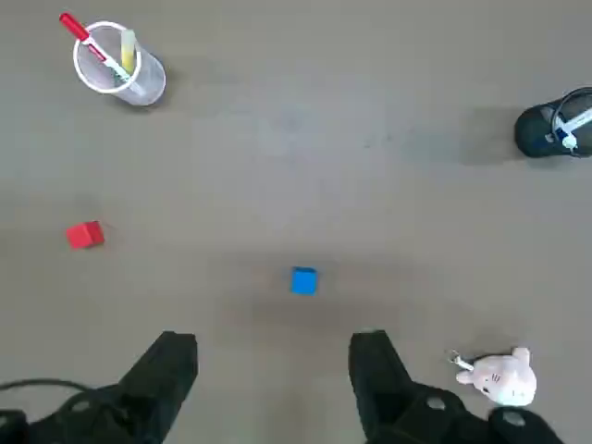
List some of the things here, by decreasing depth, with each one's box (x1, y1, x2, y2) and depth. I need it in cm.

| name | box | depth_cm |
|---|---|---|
| blue cube | [291, 267, 317, 295] | 56.4 |
| red cube | [66, 221, 105, 249] | 55.6 |
| pink plush toy | [450, 348, 536, 406] | 55.3 |
| white mesh pen holder | [73, 21, 166, 105] | 51.2 |
| yellow highlighter | [121, 30, 136, 74] | 46.0 |
| red marker | [59, 13, 130, 82] | 44.4 |

